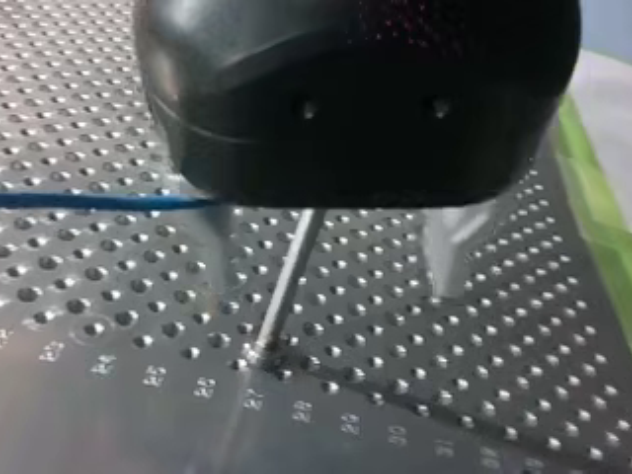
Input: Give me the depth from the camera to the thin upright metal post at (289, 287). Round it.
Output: 0.23 meters.
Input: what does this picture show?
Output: a close-up of a black gripper over a metal surface full of small holes, with a thin metal rod standing below it.
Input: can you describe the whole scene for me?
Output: a silvery surface with rows of holes and numbers along its near edge fills most of the view, with a thin metal rod standing on it. a rounded black part covers the top, with blurry see-through fingers below it, and something thin and blue comes in from the left. there's a green strip along the right side with a pale area beyond it.
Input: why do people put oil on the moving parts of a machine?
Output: it cuts down friction so the parts move smoothly and wear out more slowly.
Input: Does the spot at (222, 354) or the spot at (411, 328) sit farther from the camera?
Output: The spot at (411, 328).
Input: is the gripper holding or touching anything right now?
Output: nothing clearly, though a rod is between its fingers
